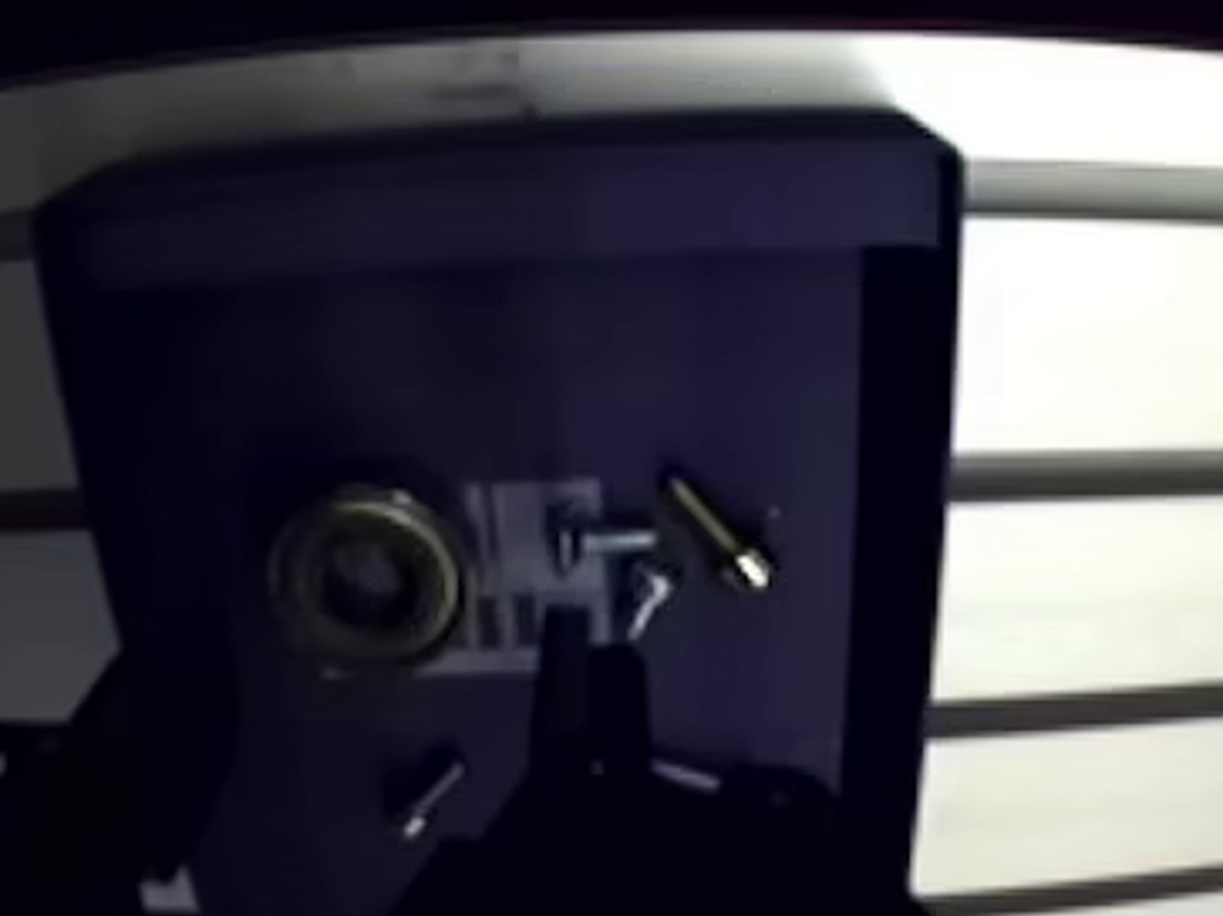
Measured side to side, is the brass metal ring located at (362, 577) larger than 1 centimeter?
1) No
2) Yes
2
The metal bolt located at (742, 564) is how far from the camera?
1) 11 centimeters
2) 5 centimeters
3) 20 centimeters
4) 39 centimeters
3
